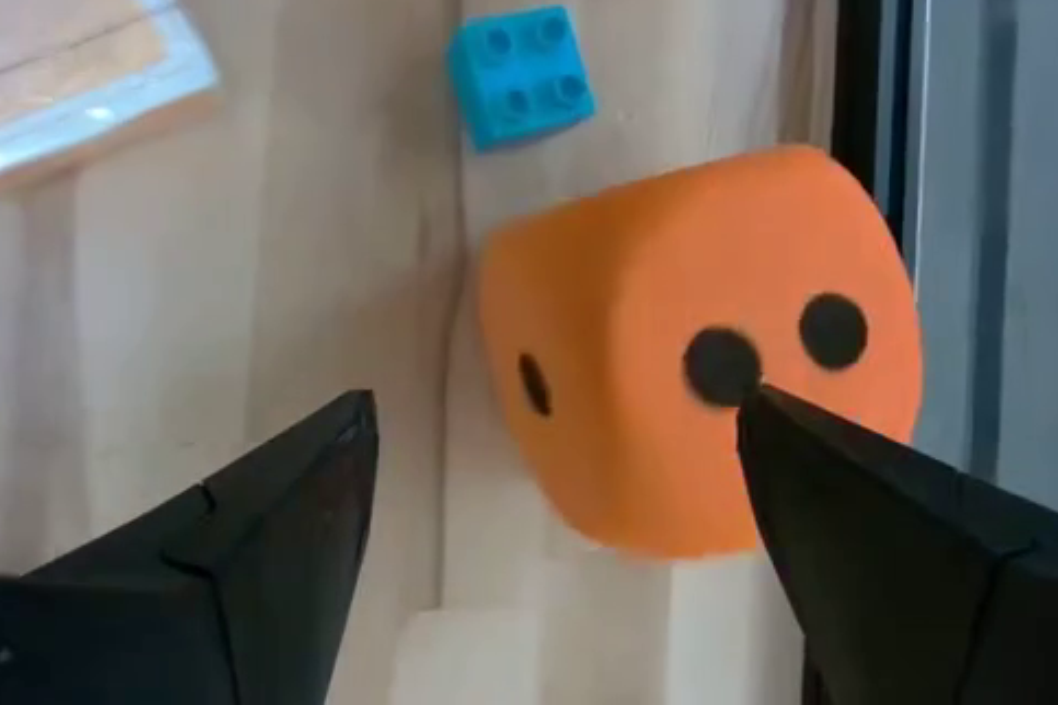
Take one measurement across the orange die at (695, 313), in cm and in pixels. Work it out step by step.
Real size ≈ 7.6 cm
Edge pixels: (658, 178), (757, 537)
Size in pixels = √((757 − 658)² + (537 − 178)²) = 372 px
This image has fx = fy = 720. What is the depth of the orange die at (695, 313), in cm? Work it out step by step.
Distance = focal length × real size / size in pixels = 720 × 7.6 / 372 = 14.7 cm
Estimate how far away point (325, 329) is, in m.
0.198
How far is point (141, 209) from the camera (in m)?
0.184
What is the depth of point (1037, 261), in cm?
27.8
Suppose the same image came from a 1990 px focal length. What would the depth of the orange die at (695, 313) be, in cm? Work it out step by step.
Distance = focal length × real size / size in pixels = 1990 × 7.6 / 372 = 40.7 cm
